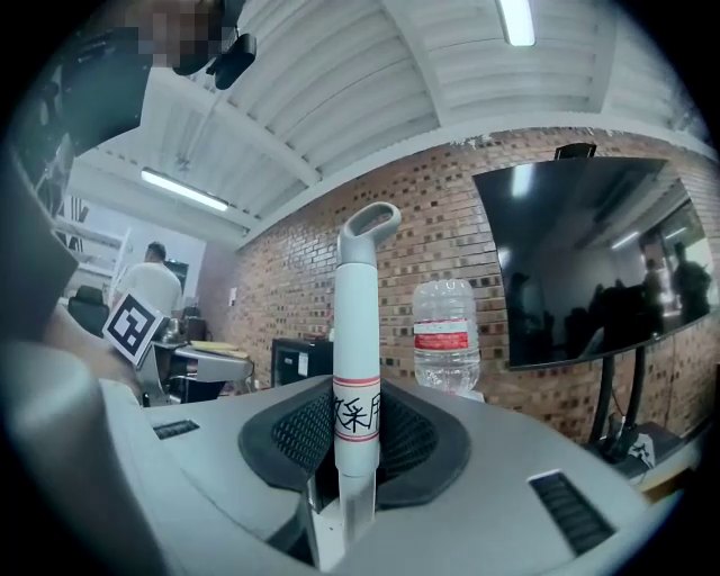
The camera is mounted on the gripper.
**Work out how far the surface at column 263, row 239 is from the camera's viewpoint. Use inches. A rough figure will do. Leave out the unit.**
94

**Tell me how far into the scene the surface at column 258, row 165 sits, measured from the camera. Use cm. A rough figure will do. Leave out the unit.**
174

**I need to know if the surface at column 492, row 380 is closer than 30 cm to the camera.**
No.

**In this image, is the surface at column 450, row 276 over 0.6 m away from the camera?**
Yes.

